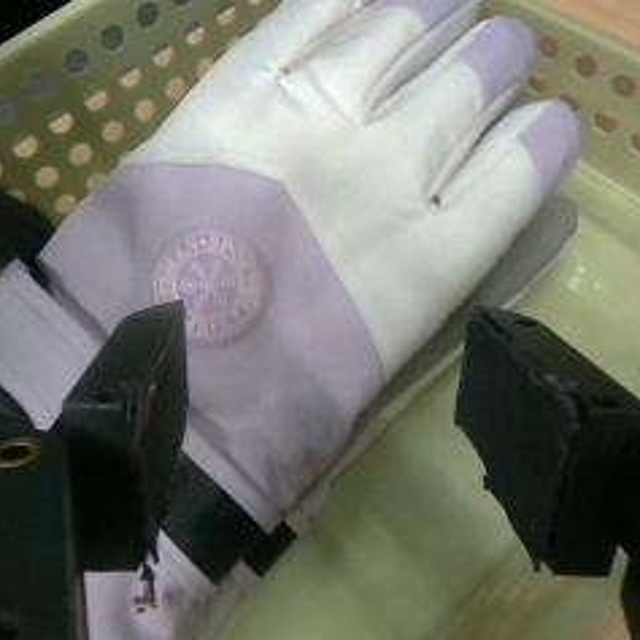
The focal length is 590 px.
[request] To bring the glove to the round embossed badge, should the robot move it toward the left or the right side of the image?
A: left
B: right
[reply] A
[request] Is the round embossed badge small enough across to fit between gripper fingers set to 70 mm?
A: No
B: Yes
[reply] B
